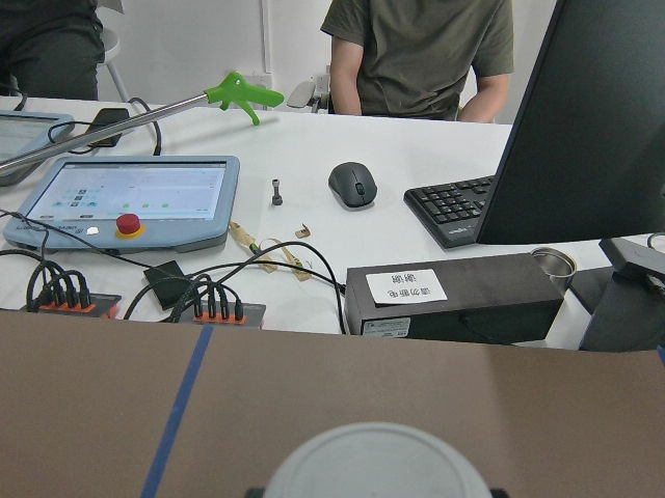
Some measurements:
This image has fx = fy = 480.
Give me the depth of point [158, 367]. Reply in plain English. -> Point [158, 367] has a depth from the camera of 39.4cm.
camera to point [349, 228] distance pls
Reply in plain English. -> The camera is separated from point [349, 228] by 71.8cm.
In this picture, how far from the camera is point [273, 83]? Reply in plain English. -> Point [273, 83] lies at roughly 222.0cm from the camera.
